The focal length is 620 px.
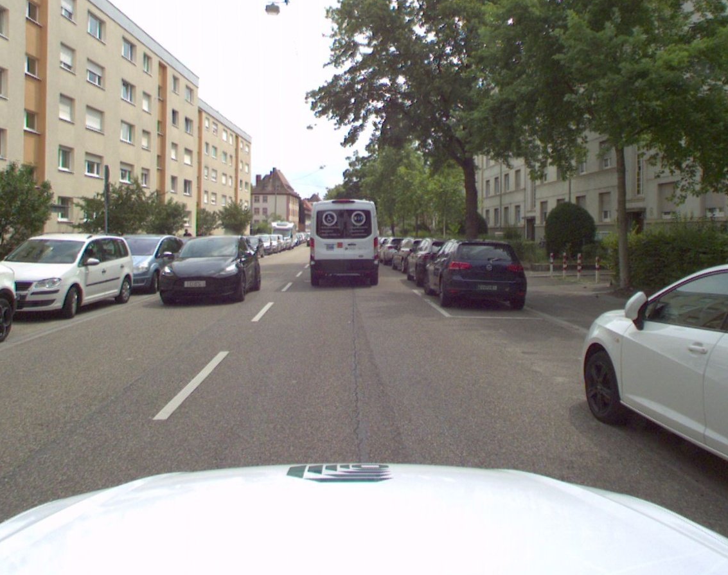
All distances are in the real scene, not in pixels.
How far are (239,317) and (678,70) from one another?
1080 cm

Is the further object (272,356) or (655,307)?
(272,356)

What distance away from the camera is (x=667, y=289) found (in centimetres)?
481

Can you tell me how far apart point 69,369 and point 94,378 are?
28.4 inches

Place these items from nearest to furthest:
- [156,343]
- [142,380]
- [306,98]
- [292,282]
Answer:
[142,380], [156,343], [292,282], [306,98]

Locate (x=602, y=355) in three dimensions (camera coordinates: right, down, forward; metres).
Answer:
(1.99, 0.54, 5.46)

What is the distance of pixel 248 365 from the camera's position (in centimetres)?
747

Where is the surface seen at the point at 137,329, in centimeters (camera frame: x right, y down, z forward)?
(-392, 70, 1064)

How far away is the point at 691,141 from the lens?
50.0ft

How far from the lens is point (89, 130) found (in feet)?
116

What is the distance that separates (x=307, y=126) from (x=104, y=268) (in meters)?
33.7

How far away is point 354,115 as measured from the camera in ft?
100

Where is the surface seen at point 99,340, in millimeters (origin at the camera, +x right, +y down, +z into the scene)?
(-4099, 794, 9490)

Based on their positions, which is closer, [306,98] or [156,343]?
[156,343]

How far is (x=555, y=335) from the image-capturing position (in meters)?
10.1

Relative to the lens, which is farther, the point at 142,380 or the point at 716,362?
the point at 142,380

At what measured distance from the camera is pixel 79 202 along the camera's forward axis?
34.7 m

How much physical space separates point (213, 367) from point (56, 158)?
29476mm

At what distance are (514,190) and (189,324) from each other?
4788 cm

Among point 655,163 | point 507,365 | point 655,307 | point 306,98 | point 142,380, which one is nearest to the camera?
point 655,307

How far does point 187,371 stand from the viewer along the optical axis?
719cm

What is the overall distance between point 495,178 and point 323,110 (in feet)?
113

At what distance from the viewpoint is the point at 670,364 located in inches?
172
